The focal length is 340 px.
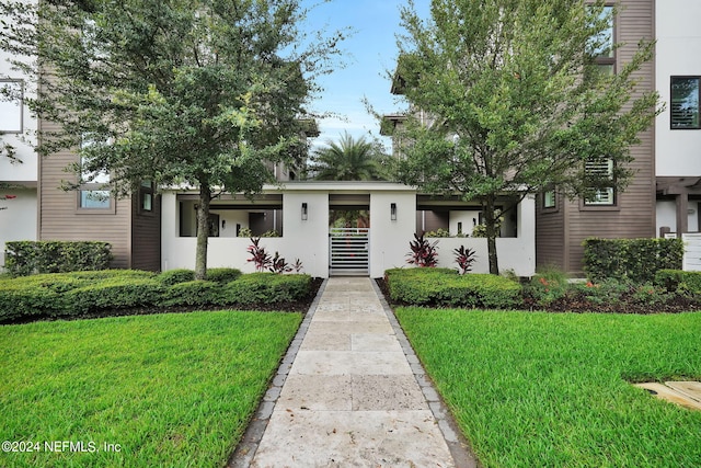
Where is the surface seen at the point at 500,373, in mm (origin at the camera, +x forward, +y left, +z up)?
(3107, -1363, -1268)

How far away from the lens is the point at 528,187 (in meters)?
7.09

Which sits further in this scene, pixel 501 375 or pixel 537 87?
pixel 537 87

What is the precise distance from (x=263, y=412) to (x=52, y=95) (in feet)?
29.1

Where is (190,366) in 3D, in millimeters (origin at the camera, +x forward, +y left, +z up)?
(3289, 1548, -1279)

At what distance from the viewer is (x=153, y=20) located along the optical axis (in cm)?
531

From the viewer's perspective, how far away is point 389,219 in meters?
10.3

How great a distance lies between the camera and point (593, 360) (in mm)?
3430

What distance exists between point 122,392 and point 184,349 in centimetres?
106

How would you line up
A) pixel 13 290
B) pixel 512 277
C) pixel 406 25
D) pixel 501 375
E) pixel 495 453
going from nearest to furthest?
pixel 495 453
pixel 501 375
pixel 13 290
pixel 406 25
pixel 512 277

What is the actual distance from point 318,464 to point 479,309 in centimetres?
447

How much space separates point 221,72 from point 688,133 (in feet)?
38.8

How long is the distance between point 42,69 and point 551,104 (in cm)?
967

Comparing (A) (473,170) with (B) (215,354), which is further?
(A) (473,170)

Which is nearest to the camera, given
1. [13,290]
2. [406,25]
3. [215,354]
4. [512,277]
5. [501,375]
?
[501,375]

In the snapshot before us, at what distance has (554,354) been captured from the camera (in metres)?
3.58

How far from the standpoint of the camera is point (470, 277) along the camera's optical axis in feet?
22.1

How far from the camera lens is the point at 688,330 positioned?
4.42 m

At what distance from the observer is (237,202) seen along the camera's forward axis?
11.9 meters

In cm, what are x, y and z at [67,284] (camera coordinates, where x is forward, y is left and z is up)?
(582, 483, -86)

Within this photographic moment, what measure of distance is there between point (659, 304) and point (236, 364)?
7186mm

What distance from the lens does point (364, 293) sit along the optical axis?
7695 mm

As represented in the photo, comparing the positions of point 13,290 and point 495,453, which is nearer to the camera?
point 495,453
